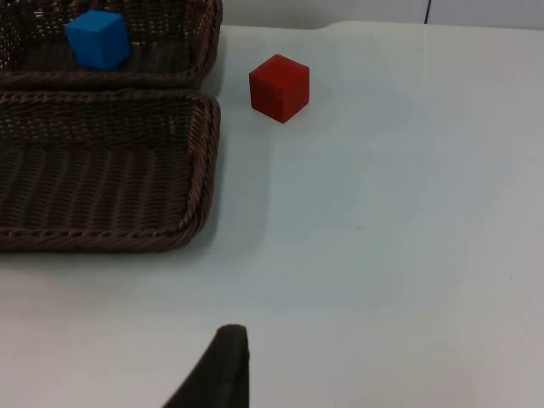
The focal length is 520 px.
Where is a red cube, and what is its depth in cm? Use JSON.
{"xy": [280, 82], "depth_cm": 56.2}
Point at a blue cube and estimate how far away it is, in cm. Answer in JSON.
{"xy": [97, 34], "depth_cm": 59.8}
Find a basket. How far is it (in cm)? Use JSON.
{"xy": [106, 172], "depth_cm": 53.3}
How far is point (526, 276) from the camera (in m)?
0.451
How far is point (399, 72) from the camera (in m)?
0.648
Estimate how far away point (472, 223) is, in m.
0.490
